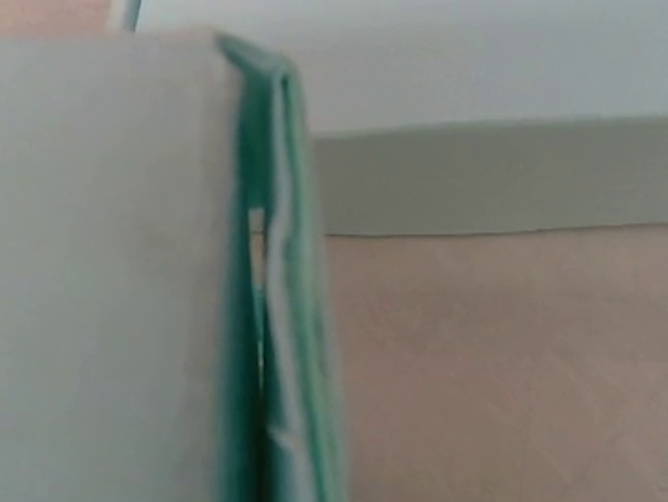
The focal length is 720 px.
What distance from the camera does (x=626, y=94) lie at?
129 mm

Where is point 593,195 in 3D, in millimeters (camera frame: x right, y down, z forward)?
(51, -11, 150)

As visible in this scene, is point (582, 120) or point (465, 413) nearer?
point (582, 120)

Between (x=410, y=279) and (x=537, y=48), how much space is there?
5.6 centimetres

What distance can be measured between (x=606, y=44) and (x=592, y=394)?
6.7 cm

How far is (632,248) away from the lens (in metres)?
0.160

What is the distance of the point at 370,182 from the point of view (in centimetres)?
15.0

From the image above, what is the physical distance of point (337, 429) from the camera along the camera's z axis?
0.483 ft

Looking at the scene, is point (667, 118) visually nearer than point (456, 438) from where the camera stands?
Yes

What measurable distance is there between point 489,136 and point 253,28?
54 millimetres

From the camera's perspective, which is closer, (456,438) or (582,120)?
(582,120)

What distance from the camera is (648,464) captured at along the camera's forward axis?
0.143 m

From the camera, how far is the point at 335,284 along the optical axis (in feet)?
0.550

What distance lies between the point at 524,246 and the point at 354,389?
0.049 m

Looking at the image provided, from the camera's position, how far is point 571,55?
134 millimetres

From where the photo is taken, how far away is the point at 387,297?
16.5 cm

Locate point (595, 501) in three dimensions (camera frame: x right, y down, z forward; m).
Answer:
(0.049, 0.047, 0.142)

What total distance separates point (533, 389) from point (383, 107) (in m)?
0.065

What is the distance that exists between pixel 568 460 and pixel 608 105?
6.7 cm

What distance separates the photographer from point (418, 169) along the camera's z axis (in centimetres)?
14.5

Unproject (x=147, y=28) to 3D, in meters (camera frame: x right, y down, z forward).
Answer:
(-0.041, -0.049, 0.155)
